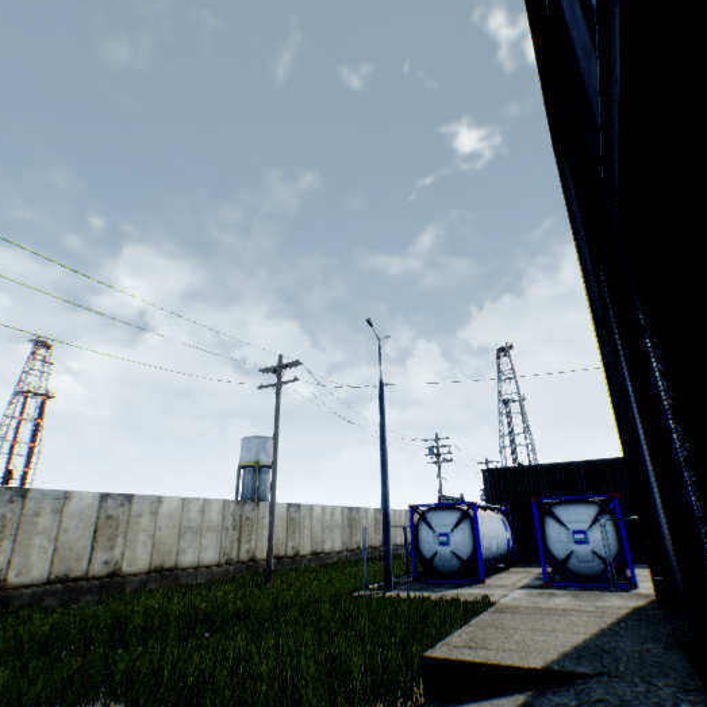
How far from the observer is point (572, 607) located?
27.5ft

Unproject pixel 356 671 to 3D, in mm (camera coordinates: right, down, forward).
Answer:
(49, 4430, 5928)

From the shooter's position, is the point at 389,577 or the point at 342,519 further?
the point at 342,519

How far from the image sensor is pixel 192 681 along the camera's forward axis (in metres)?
6.31

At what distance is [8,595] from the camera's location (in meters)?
13.3

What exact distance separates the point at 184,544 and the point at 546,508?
49.6 feet

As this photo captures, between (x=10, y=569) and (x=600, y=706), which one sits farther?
(x=10, y=569)

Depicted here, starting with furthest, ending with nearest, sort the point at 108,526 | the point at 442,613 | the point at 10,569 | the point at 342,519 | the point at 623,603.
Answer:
the point at 342,519 > the point at 108,526 > the point at 10,569 > the point at 442,613 > the point at 623,603

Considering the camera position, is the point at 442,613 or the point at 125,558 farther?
the point at 125,558

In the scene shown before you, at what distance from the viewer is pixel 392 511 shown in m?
36.7

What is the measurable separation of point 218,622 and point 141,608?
2545mm

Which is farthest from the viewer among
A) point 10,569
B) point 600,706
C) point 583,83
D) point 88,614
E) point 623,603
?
point 10,569

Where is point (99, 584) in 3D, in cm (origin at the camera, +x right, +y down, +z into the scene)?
(-900, 826, 1558)

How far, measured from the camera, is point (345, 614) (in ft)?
32.8

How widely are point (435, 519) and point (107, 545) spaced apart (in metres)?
12.7

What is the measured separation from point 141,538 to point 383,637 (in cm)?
1279

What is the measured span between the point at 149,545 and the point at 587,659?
17.0 meters

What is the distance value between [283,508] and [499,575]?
39.8 ft

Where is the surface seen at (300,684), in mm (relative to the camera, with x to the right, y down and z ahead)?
(-676, 4333, 5586)

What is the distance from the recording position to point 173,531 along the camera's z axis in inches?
730

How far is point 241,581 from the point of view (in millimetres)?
16613

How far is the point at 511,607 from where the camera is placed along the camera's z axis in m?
8.61

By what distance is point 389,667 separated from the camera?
239 inches
